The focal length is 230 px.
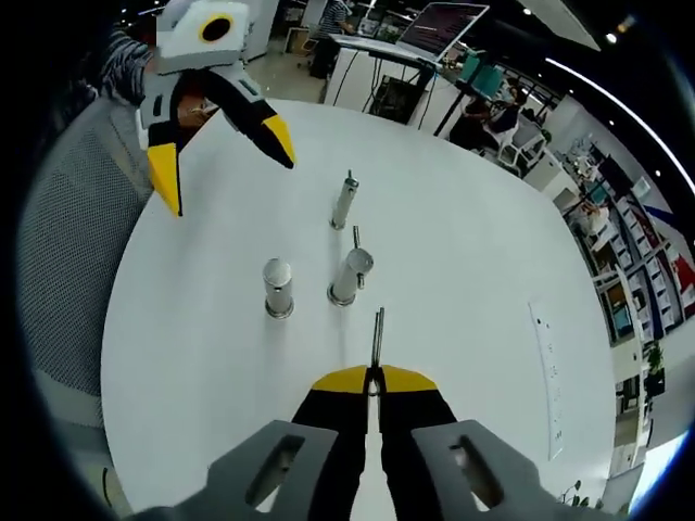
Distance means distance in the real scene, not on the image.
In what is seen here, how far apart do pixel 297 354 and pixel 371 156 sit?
31.4cm

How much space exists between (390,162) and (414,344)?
29.0cm

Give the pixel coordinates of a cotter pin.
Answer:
[376,331]

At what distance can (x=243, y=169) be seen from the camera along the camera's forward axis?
0.833 ft

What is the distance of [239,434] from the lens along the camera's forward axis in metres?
0.124

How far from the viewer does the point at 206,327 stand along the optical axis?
0.158m

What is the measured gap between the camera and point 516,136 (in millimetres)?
1727

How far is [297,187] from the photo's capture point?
26.4 cm

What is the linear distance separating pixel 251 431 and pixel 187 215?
0.226m

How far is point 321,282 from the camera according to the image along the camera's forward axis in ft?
0.702

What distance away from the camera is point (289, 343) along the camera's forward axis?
177mm

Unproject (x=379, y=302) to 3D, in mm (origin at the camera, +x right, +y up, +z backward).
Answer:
(18, -36, -223)

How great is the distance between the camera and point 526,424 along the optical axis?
194 mm

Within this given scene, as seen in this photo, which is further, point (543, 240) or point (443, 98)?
point (443, 98)

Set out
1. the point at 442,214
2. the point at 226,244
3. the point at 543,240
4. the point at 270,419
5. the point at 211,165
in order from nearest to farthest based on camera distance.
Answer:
the point at 270,419 → the point at 226,244 → the point at 211,165 → the point at 442,214 → the point at 543,240

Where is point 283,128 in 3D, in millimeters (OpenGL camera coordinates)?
(-63, 111, -155)

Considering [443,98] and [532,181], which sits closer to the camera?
[443,98]

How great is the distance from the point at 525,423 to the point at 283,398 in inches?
12.09
